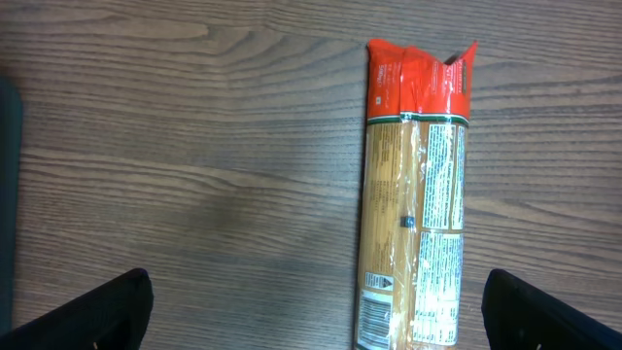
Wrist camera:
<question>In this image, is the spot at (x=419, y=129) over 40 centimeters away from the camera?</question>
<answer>Nope</answer>
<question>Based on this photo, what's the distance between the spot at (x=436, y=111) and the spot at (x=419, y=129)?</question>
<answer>Roughly 1.8 centimeters.</answer>
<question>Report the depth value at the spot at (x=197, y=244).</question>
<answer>The spot at (x=197, y=244) sits about 27.1 centimeters away.</answer>
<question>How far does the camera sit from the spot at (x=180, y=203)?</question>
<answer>I'd estimate 27.2 centimeters.</answer>
